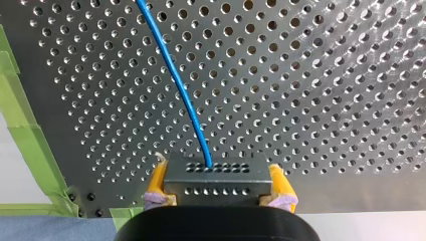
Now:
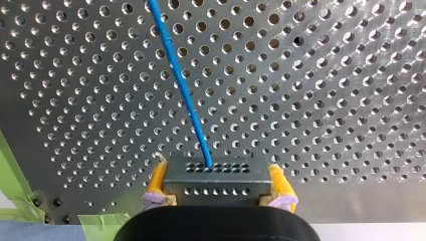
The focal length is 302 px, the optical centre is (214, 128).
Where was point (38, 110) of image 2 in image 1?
[77, 111]
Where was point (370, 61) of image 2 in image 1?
[384, 59]
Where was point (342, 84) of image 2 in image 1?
[358, 81]
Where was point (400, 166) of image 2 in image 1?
[413, 156]
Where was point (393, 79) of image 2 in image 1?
[405, 75]
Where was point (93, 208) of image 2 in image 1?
[124, 201]
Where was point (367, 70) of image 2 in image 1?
[381, 67]
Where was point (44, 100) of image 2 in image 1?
[83, 102]
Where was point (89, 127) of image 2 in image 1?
[123, 125]
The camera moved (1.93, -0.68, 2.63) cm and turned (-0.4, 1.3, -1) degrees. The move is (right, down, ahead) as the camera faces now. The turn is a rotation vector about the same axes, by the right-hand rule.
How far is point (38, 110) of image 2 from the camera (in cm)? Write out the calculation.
Match in image 1: (77, 111)
Lens distortion: small
Without the rotation = (77, 111) rotated by (0.4, -1.3, 1) degrees = (69, 106)
Shift in x = 69 - 38 = 31 px
Pixels from centre = 69 - 214 = -145 px
Depth = (focal length * move right - pixels from centre * move ahead) / shift = (302 * 1.93 - (-145) * 2.63) / 31 = (582.86 - (-381.35)) / 31 = 964.21 / 31 = 31.1 cm
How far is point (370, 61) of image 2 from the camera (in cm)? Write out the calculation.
Match in image 1: (384, 59)
Lens distortion: small
Without the rotation = (384, 59) rotated by (0.4, -1.3, 1) degrees = (377, 61)
Shift in x = 377 - 370 = 7 px, too small to triangulate
Depth by eye ~ 25.9 cm
